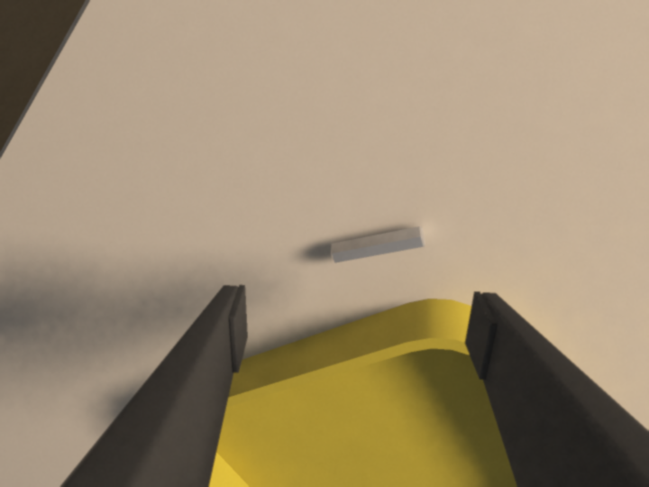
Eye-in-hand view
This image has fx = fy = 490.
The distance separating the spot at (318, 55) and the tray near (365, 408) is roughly 0.149 metres.
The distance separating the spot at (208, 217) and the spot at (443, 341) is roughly 0.095 metres.
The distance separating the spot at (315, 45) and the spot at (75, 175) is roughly 0.103 metres.
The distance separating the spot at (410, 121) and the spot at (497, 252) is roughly 0.056 metres.
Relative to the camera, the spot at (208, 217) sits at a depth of 0.181 metres.
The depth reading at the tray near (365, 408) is 0.216 metres.
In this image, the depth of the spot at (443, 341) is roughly 0.165 metres.
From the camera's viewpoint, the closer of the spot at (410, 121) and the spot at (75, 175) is the spot at (410, 121).
